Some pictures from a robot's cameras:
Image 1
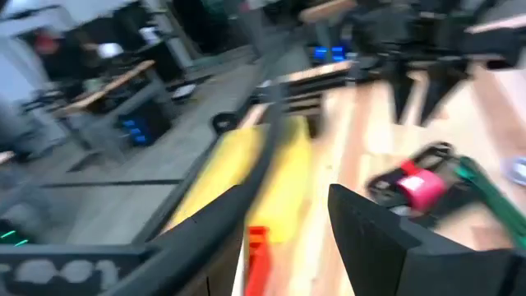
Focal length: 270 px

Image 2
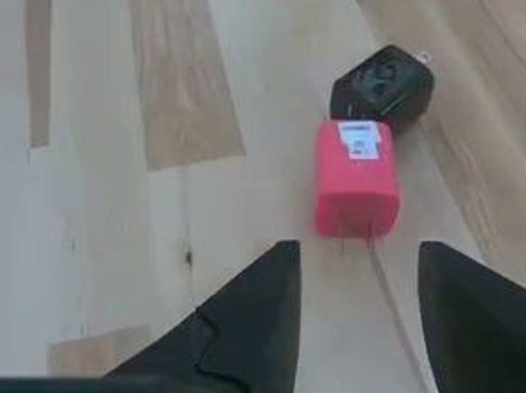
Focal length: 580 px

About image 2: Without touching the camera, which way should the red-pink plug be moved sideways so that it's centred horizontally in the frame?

left

